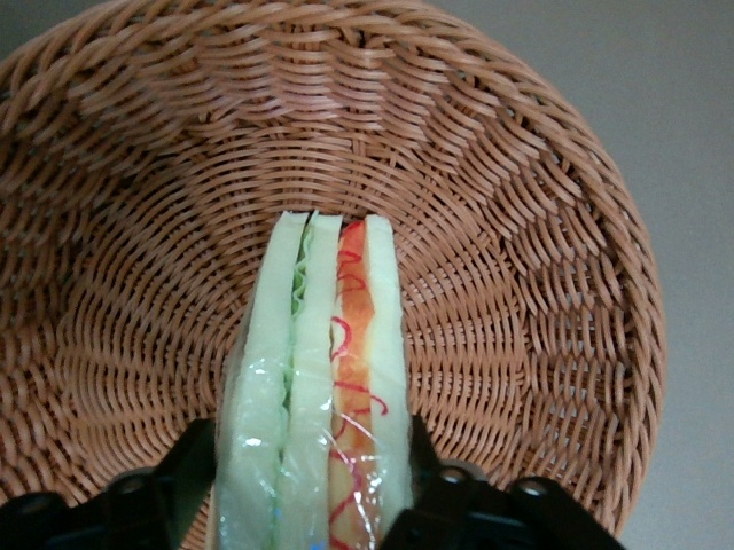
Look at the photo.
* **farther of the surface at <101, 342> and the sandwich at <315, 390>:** the surface at <101, 342>
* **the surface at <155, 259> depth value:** 7.9 inches
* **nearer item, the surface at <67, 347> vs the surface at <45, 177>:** the surface at <45, 177>
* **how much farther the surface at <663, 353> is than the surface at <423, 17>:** 1.0 inches
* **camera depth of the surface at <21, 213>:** 6.6 inches
